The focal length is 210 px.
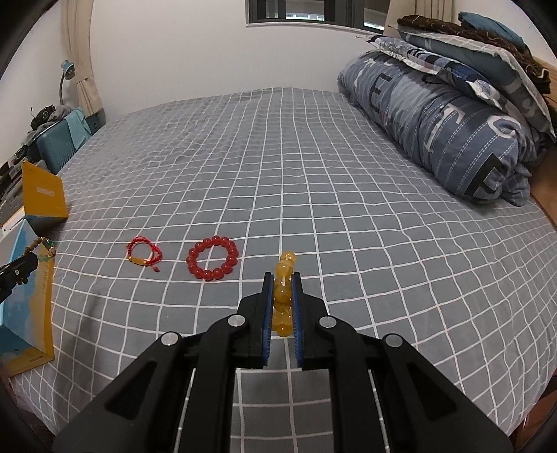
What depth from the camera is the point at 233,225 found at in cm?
33.4

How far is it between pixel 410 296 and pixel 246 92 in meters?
1.079

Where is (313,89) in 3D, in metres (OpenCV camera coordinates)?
(0.150, -0.708, 0.939)

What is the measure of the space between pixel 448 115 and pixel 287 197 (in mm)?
424

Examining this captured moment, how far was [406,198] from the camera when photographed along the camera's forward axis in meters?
0.387

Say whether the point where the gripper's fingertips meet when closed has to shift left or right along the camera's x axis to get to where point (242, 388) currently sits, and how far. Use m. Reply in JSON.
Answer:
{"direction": "left", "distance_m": 0.042}

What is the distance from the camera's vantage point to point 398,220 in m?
0.335

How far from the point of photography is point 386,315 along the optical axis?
0.712ft

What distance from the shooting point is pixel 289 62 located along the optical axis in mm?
834

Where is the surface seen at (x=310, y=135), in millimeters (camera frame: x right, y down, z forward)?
(81, -292, 636)

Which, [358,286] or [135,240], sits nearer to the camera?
[358,286]

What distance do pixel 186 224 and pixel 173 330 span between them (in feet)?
0.602

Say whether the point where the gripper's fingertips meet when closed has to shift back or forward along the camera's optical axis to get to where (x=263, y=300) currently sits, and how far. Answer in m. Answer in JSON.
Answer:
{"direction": "back", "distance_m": 0.041}

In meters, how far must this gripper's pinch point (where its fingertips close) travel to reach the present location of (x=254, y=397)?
0.134

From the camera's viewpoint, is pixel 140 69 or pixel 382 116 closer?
pixel 382 116

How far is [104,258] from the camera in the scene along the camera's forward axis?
0.883ft

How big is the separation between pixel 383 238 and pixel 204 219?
29.0 cm

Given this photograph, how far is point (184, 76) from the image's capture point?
82.4 cm

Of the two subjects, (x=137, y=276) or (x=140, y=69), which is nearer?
(x=137, y=276)

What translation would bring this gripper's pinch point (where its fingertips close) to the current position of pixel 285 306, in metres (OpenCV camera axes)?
(-0.001, 0.006, -0.020)

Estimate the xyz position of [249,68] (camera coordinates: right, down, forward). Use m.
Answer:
(-0.175, -0.789, 0.844)

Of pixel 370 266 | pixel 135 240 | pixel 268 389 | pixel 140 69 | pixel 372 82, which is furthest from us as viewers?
pixel 140 69

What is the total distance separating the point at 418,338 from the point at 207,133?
791mm

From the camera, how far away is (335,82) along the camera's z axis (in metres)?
0.908

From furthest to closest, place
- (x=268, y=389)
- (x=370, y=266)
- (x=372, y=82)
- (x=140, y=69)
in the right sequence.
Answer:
(x=140, y=69)
(x=372, y=82)
(x=370, y=266)
(x=268, y=389)

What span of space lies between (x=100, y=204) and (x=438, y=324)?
705 millimetres

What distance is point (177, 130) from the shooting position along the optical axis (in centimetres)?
71.8
